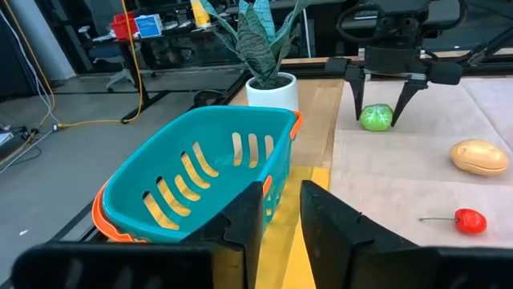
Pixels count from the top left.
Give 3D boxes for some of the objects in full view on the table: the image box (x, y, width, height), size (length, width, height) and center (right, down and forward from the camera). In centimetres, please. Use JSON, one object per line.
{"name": "red cherry", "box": [454, 209, 33, 25], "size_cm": [2.4, 1.9, 1.6], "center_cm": [21.3, 7.8, 25.3]}

